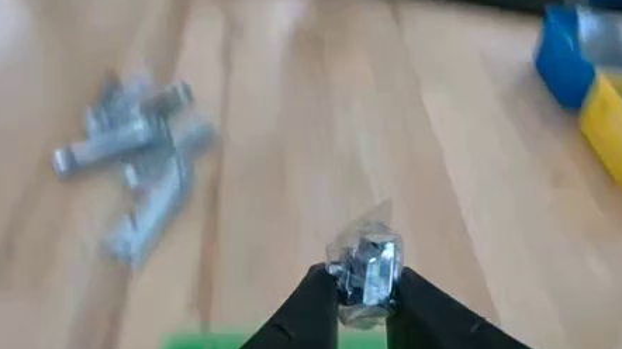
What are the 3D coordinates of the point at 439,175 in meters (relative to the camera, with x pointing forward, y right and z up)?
(0.374, 0.106, -0.001)

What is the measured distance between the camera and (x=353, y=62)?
466mm

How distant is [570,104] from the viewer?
48.2 cm

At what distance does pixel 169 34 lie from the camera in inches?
17.09

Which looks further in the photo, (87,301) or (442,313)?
(87,301)

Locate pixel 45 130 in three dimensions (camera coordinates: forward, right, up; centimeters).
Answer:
(32.2, -18.8, 3.1)

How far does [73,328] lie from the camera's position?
231mm

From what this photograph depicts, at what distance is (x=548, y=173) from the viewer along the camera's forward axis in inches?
15.94

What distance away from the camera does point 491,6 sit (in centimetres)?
62.7

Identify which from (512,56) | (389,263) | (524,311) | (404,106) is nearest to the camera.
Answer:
(389,263)

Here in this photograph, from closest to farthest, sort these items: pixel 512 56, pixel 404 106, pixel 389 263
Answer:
pixel 389 263, pixel 404 106, pixel 512 56

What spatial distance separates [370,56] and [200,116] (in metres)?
0.204

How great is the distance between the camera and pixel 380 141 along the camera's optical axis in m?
0.388

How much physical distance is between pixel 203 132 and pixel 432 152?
19.3cm

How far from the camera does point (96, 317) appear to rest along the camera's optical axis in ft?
0.782

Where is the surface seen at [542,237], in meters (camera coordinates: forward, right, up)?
(0.348, 0.181, -0.049)

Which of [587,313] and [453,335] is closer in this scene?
[453,335]

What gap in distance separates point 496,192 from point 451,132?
0.237 ft

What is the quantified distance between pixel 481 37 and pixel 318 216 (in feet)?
1.230

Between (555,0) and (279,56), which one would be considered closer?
(279,56)

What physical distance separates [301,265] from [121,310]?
10.8 centimetres

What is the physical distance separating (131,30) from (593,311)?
1.461 ft

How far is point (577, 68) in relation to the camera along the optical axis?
0.462 metres
